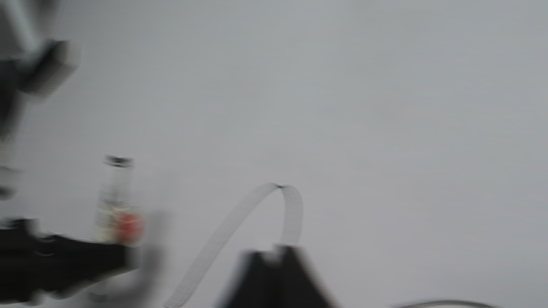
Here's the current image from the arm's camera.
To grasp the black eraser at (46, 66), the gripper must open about 51 millimetres.
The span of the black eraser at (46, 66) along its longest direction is 101 millimetres.
